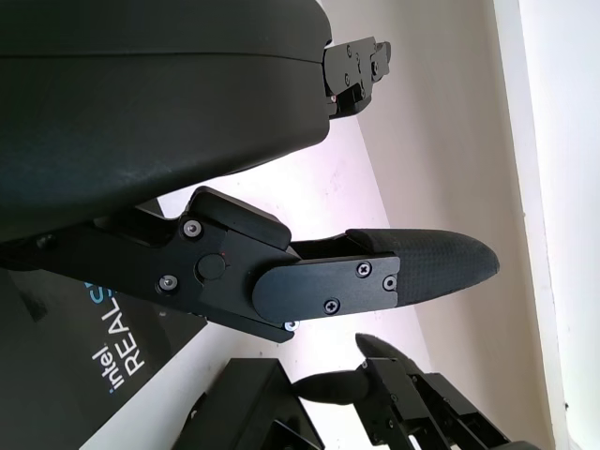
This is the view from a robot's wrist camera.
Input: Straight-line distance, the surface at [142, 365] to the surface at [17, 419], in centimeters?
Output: 3.0
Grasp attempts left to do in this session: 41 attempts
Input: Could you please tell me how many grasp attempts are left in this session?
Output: There are 41 grasp attempts left.
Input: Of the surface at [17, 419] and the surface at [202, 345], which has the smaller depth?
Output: surface at [17, 419]
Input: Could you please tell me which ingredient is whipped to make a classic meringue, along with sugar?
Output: Egg whites
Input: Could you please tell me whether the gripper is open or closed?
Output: The gripper looks open, with its finger extended.
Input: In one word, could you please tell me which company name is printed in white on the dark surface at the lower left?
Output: Intel
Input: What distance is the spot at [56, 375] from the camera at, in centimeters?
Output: 8.6
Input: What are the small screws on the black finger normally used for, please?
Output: Fastening parts together
